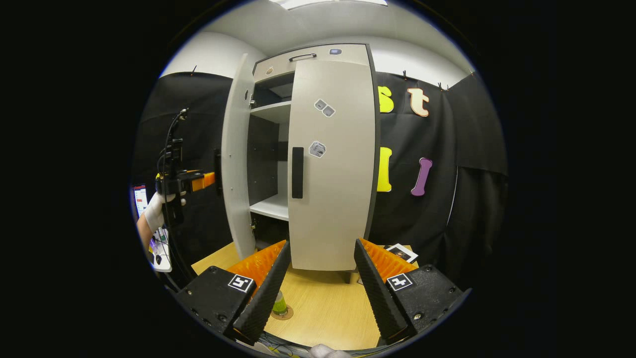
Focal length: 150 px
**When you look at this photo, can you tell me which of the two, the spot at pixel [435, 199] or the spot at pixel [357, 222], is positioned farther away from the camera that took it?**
the spot at pixel [435, 199]

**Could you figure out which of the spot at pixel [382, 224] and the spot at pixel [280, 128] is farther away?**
the spot at pixel [382, 224]

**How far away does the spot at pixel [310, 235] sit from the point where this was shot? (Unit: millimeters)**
482 mm

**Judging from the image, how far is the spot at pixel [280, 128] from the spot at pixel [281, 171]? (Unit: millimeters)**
297 mm

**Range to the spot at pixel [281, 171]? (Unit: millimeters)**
872 mm

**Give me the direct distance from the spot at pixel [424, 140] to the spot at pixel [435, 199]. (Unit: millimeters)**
468 mm

